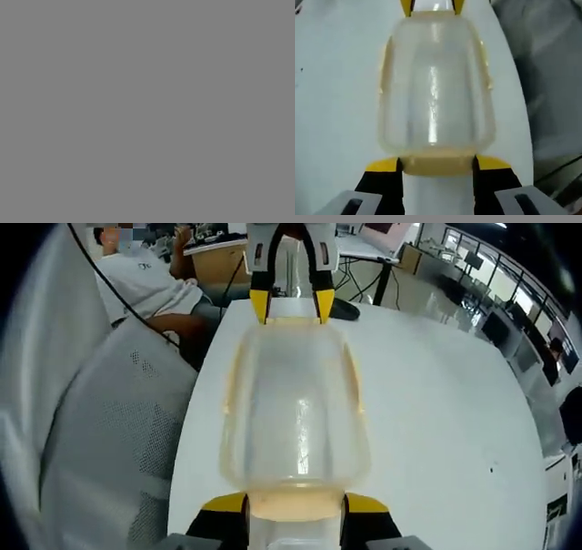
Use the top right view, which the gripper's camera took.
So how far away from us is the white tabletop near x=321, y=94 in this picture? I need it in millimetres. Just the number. 269
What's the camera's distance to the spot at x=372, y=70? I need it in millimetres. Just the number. 284
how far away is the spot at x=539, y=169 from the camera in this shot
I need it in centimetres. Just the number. 22.9
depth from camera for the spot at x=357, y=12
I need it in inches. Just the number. 14.0
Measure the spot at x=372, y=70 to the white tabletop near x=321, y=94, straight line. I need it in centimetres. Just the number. 14.8
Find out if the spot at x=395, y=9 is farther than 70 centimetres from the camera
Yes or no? no
